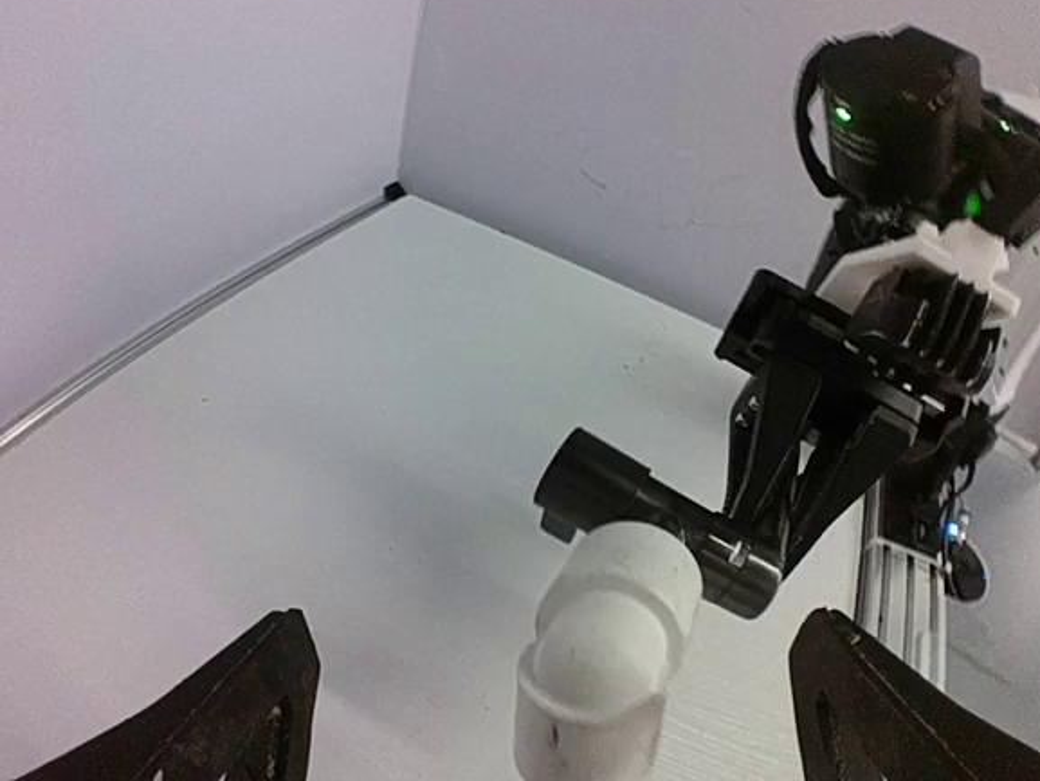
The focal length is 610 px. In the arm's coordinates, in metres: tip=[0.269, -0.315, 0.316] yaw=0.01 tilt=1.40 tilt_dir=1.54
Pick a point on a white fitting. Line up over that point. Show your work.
White fitting: at (619, 608)
Going straight down, the gripper lands at: (530, 707)
Error right in the image ≈ 0.018 m
Error up in the image ≈ 0.022 m
Image right, in the arm's axes = (cos(yaw), sin(yaw)) = (cos(0.01), sin(0.01)) = (1.000, 0.010)
Image up, in the arm's axes = (-sin(yaw), cos(yaw)) = (-0.010, 1.000)
Move = error right × image right + error up × image up = 0.018 × (1.000, 0.010) + 0.022 × (-0.010, 1.000) = (0.018, 0.022) m
New position = tip + move = (0.269, -0.315) + (0.018, 0.022) = (0.287, -0.293) m
Length of the move = √(0.018² + 0.022²) = 0.028 m
Already lined up (within 0.02 m)? 0.028 ≥ 0.02, so no
